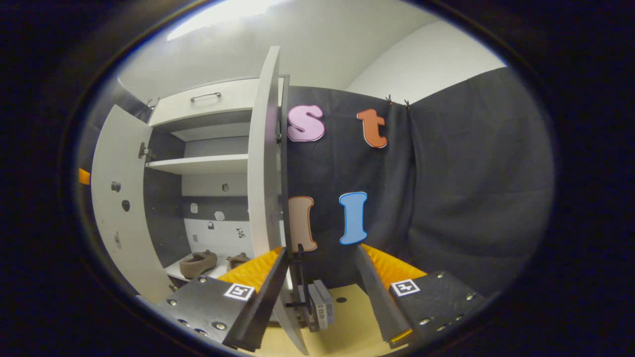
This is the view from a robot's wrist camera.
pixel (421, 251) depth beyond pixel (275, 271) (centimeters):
54
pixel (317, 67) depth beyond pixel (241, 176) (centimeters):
93
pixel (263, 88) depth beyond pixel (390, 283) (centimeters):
5
